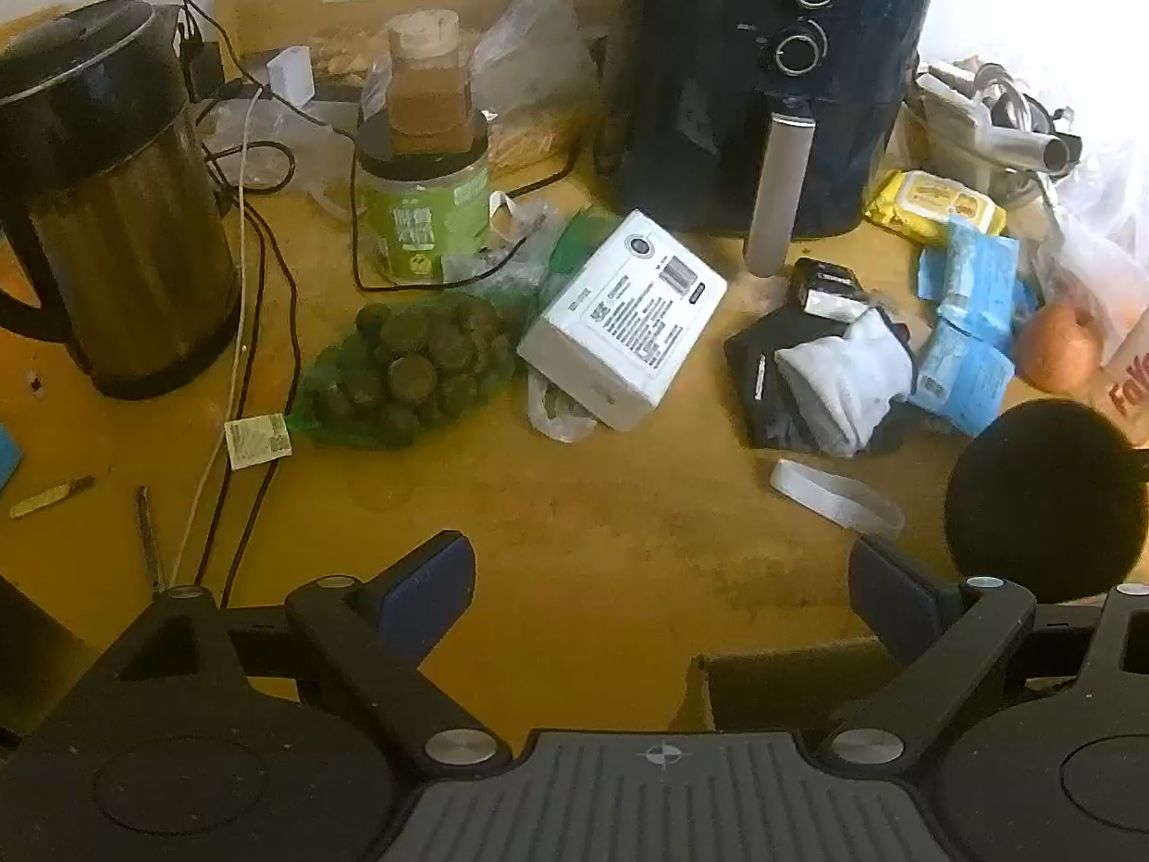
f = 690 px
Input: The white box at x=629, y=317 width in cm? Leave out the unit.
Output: 8.3
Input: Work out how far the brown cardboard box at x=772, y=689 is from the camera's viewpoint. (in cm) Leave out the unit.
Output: 19.4
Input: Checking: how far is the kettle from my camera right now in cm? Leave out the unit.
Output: 36.7
